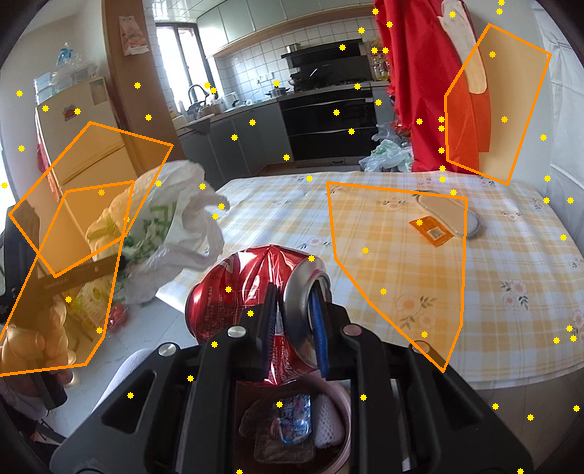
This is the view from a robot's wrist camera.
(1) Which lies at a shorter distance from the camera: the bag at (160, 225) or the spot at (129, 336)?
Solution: the bag at (160, 225)
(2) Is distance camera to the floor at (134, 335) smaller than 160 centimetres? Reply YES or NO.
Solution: YES
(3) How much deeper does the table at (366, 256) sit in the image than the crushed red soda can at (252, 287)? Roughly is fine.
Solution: about 26 centimetres
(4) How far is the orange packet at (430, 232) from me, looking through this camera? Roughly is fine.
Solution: about 38 centimetres
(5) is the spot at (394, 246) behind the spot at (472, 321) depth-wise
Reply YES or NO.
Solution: YES
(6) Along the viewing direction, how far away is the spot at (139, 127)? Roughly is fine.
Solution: about 98 centimetres
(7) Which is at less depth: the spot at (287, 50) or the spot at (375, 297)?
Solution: the spot at (375, 297)
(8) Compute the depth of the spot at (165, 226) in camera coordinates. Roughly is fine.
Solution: about 20 centimetres
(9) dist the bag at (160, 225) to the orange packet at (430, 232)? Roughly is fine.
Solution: about 44 centimetres
